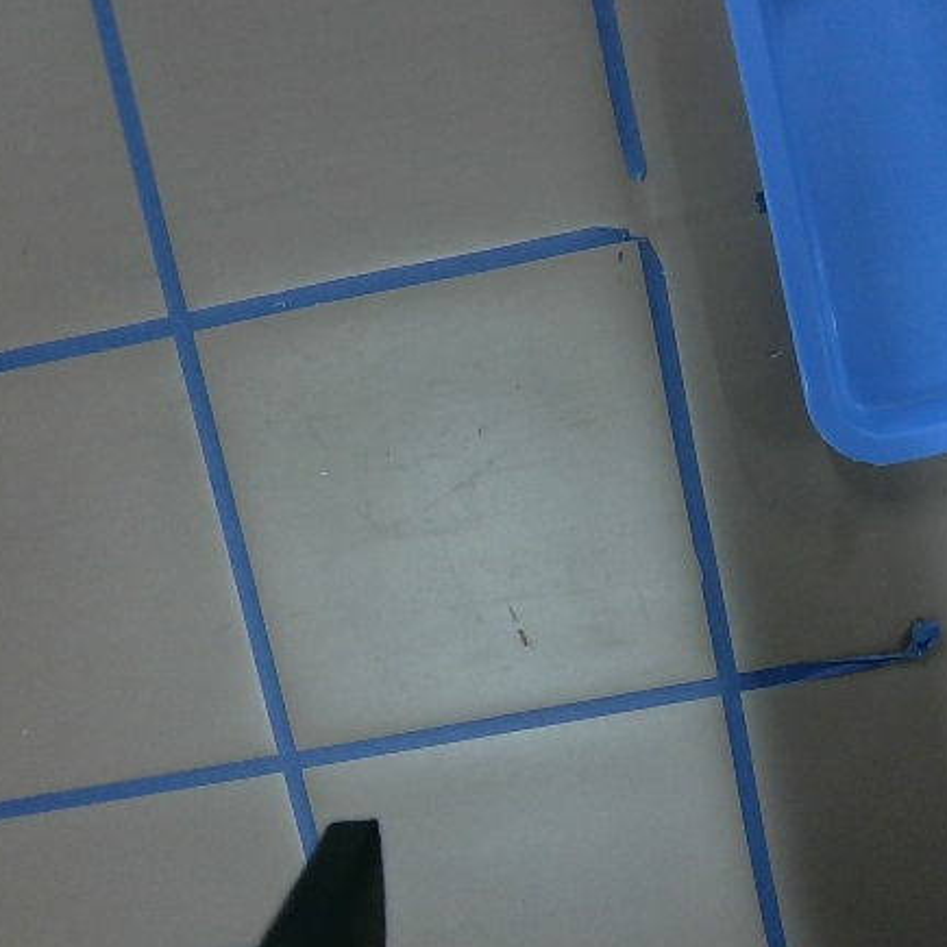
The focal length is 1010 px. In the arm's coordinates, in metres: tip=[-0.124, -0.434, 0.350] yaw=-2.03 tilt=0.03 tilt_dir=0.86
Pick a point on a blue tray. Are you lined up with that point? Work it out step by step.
Blue tray: at (924, 77)
Spot straight below the gripper: (668, 505)
Gap right in the picture ≈ 0.124 m
Gap up in the picture ≈ 0.207 m
Picture right, in the arm's axes = (cos(yaw), sin(yaw)) = (cos(-2.03), sin(-2.03)) = (-0.443, -0.896)
Picture up, in the arm's axes = (-sin(yaw), cos(yaw)) = (0.896, -0.443)
Move = gap right × picture right + gap up × picture up = 0.124 × (-0.443, -0.896) + 0.207 × (0.896, -0.443) = (0.131, -0.203) m
Target = tip + move = (-0.124, -0.434) + (0.131, -0.203) = (0.007, -0.637) m
Distance to move = √(0.131² + (-0.203)²) = 0.242 m
Lined up (within 0.02 m)? 0.242 ≥ 0.02, so no
